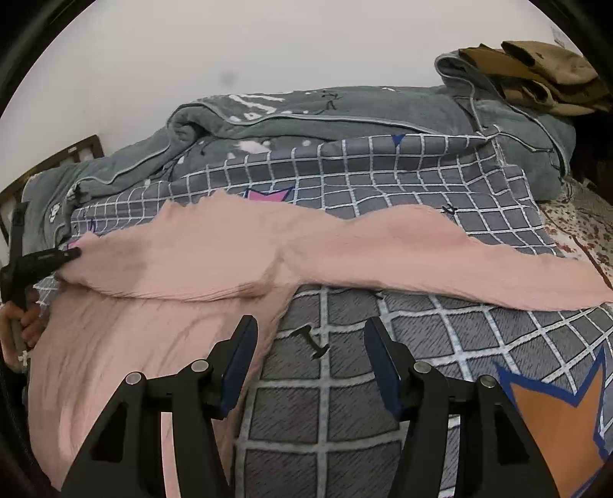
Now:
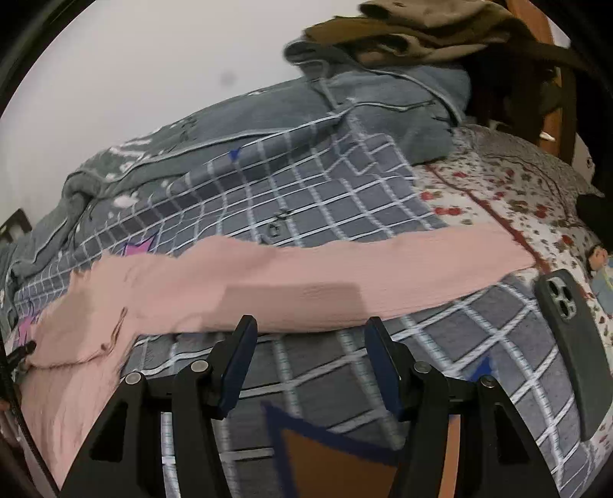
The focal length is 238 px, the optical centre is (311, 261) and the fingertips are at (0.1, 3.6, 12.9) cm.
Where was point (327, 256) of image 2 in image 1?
[503, 255]
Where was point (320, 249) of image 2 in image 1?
[496, 248]
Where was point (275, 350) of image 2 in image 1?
[488, 320]
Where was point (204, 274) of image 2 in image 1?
[409, 238]
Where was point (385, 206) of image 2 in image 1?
[524, 229]
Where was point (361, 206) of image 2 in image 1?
[507, 223]
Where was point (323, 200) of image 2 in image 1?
[479, 208]
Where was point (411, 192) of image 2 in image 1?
[540, 224]
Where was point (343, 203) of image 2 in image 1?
[494, 216]
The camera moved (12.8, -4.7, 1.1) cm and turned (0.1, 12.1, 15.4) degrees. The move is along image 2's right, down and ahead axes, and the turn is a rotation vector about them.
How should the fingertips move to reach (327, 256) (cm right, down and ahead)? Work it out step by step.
Same point in image 1: (503, 255)
Lens distortion: too large to triangulate
Estimated depth: about 20.3 cm
Right of the camera = (x - centre x) * depth / focal length = (327 - 311) * 20.3 / 238 = 1.4 cm
Down from the camera = (y - centre y) * depth / focal length = (256 - 261) * 20.3 / 238 = -0.4 cm
From the fingertips = (right, down, depth) - fingertips = (1.4, -0.4, 20.3) - (0.1, 3.6, 12.9) = (1.3, -4.0, 7.4) cm
Between the fingers? no
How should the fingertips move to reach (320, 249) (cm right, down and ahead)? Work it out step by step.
Same point in image 1: (496, 248)
Lens distortion: too large to triangulate
Estimated depth: about 21.3 cm
Right of the camera = (x - centre x) * depth / focal length = (320 - 311) * 21.3 / 238 = 0.8 cm
Down from the camera = (y - centre y) * depth / focal length = (249 - 261) * 21.3 / 238 = -1.1 cm
From the fingertips = (right, down, depth) - fingertips = (0.8, -1.1, 21.3) - (0.1, 3.6, 12.9) = (0.7, -4.7, 8.4) cm
Between the fingers? no
